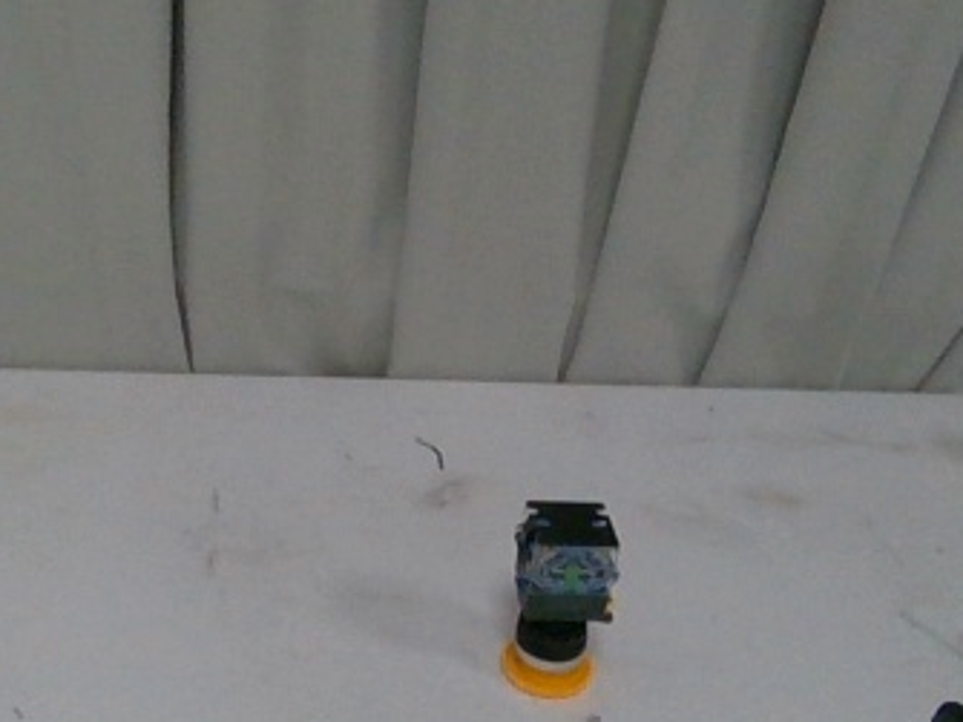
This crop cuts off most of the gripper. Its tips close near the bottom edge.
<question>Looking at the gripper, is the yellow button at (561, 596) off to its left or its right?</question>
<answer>Right</answer>
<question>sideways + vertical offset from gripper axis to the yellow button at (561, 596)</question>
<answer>79 mm right, then 201 mm down</answer>
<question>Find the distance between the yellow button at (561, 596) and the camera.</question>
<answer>444 mm</answer>
